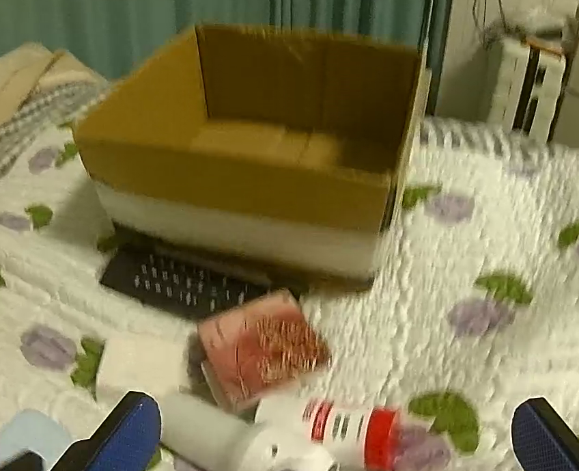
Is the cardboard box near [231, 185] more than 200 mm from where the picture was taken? Yep.
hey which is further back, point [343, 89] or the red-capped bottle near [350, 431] Point [343, 89].
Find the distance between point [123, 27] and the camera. Around 1201 mm.
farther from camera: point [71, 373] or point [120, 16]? Point [120, 16].
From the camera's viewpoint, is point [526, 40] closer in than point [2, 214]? Nope.
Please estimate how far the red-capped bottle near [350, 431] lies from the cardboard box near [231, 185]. Around 148 mm.
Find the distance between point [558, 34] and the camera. Around 1233 mm.
